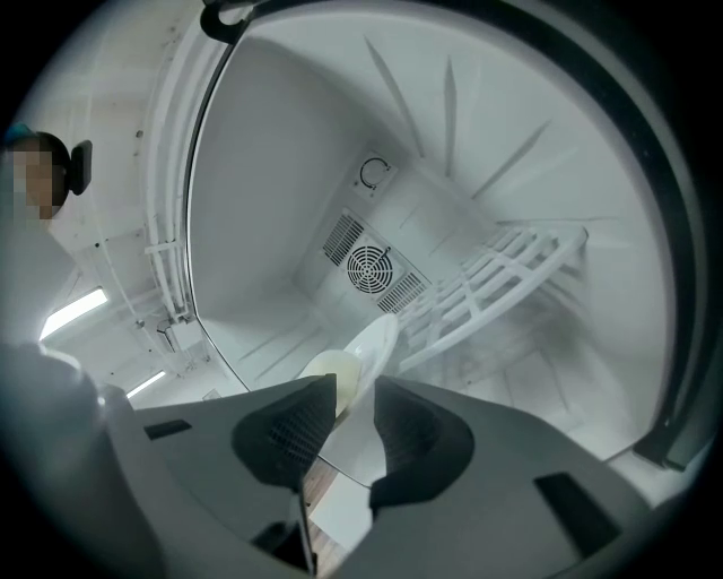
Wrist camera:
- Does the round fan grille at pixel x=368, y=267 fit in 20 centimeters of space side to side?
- yes
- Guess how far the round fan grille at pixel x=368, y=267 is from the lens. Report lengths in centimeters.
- About 27.0 centimeters.
